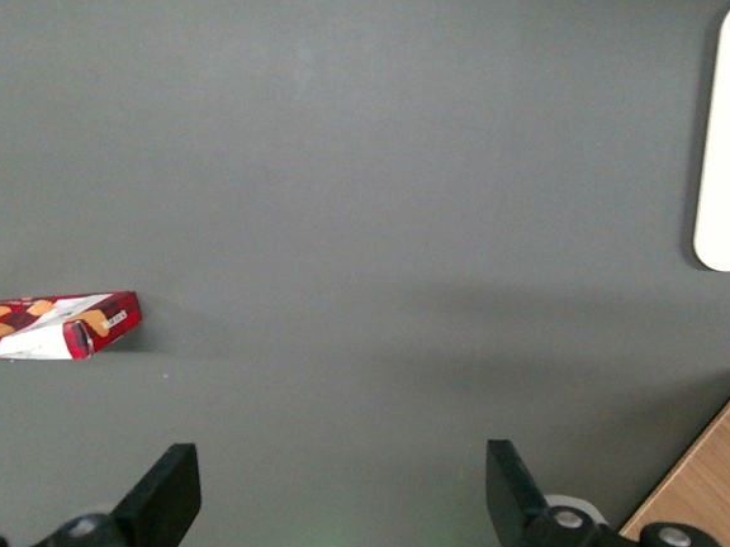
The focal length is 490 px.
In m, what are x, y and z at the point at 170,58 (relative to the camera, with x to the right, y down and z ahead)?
(-0.204, -0.226, 0.526)

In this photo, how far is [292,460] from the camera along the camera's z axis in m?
0.630

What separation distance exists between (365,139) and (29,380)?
1.734 feet

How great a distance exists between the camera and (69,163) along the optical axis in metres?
0.563

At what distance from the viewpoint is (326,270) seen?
0.565 m

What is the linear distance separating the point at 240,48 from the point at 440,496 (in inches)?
22.77

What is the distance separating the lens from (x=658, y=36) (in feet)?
1.564

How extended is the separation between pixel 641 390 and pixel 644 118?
1.001 feet

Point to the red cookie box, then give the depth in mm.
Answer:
(48, 327), 508 mm

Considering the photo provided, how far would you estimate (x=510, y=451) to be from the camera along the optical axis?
0.133 m

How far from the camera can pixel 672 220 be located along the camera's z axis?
51.5 cm

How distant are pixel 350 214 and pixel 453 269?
0.425 feet

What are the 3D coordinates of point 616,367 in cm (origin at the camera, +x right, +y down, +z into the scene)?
(29.2, 11.0, 55.9)

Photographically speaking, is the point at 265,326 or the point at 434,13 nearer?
the point at 434,13

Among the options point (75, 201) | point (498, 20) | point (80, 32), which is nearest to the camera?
point (498, 20)

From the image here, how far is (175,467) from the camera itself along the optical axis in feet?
0.427

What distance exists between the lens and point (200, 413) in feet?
2.052

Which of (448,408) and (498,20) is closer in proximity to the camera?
(498,20)
